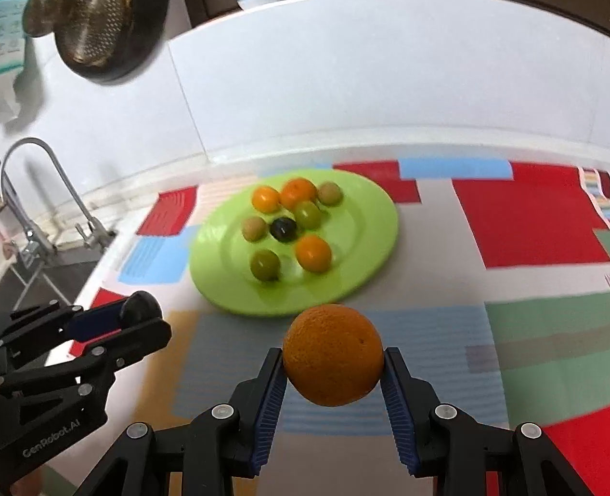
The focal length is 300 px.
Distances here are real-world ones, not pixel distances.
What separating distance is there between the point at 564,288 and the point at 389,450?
213 millimetres

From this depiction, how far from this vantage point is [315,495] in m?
0.135

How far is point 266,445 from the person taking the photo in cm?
7.2

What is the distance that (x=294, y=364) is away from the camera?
10.1 centimetres

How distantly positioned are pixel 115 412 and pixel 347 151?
39.3 cm

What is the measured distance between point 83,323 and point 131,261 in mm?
236

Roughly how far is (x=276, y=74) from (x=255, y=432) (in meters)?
0.367

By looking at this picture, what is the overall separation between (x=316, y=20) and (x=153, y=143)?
0.988 ft

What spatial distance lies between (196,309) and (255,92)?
0.270 meters

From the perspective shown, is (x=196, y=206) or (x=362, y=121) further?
(x=196, y=206)

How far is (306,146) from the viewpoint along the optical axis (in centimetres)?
38.4

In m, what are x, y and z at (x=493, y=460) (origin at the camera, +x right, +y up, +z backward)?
(0.049, -0.056, -0.051)

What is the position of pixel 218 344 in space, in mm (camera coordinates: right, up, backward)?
(-75, -81, -236)

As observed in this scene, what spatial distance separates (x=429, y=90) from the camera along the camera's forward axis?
304mm

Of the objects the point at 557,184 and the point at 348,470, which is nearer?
the point at 348,470

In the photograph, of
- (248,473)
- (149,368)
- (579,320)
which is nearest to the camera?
(248,473)

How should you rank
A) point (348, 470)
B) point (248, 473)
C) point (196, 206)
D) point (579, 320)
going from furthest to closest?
1. point (196, 206)
2. point (579, 320)
3. point (348, 470)
4. point (248, 473)

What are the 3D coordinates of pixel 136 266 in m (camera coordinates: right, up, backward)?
(-0.220, -0.019, -0.343)

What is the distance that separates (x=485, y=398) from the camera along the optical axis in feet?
0.503

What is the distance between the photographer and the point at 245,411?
0.077 metres

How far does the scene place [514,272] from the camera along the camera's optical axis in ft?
0.720

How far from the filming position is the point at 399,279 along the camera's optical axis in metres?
0.245

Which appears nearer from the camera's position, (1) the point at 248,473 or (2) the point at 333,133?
(1) the point at 248,473
